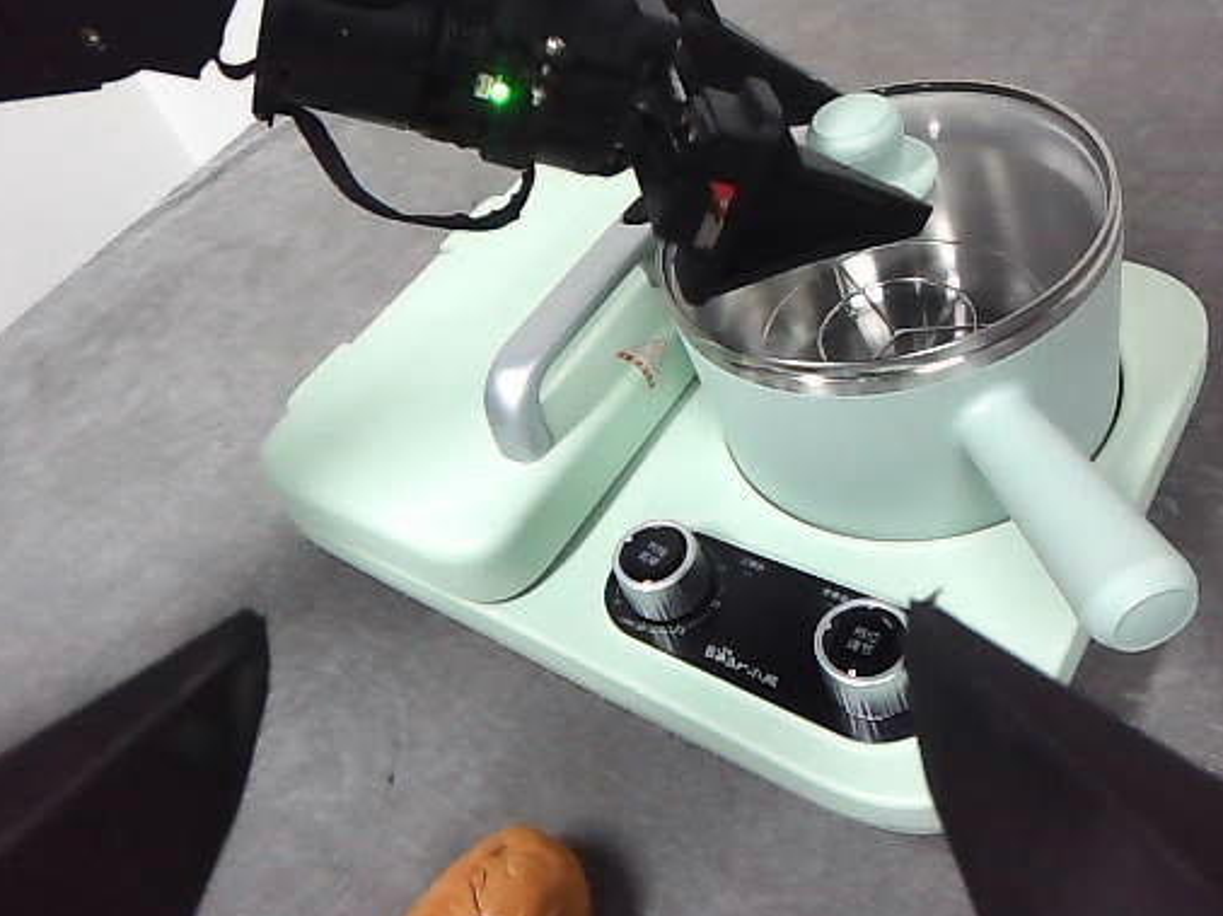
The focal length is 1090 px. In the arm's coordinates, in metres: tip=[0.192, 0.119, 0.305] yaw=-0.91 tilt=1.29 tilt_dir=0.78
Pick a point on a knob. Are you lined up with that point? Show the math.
Knob: pixel (658, 564)
Spot straight below the gripper: below the picture
Error right in the picture ≈ -0.047 m
Error up in the picture ≈ 0.192 m
Picture right, in the arm's axes = (cos(yaw), sin(yaw)) = (cos(-0.91), sin(-0.91)) = (0.614, -0.790)
Picture up, in the arm's axes = (-sin(yaw), cos(yaw)) = (0.790, 0.614)
Move = error right × picture right + error up × picture up = -0.047 × (0.614, -0.790) + 0.192 × (0.790, 0.614) = (0.123, 0.155) m
New position = tip + move = (0.192, 0.119) + (0.123, 0.155) = (0.315, 0.274) m
Distance to move = √(0.123² + 0.155²) = 0.198 m
Lined up (within 0.02 m)? 0.198 ≥ 0.02, so no
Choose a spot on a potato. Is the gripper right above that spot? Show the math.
Potato: pixel (508, 902)
Spot straight below the gripper: below the picture
Error right in the picture ≈ -0.116 m
Error up in the picture ≈ 0.097 m
Picture right, in the arm's axes = (cos(yaw), sin(yaw)) = (cos(-0.91), sin(-0.91)) = (0.614, -0.790)
Picture up, in the arm's axes = (-sin(yaw), cos(yaw)) = (0.790, 0.614)
Move = error right × picture right + error up × picture up = -0.116 × (0.614, -0.790) + 0.097 × (0.790, 0.614) = (0.005, 0.151) m
New position = tip + move = (0.192, 0.119) + (0.005, 0.151) = (0.197, 0.270) m
Distance to move = √(0.005² + 0.151²) = 0.151 m
Lined up (within 0.02 m)? 0.151 ≥ 0.02, so no
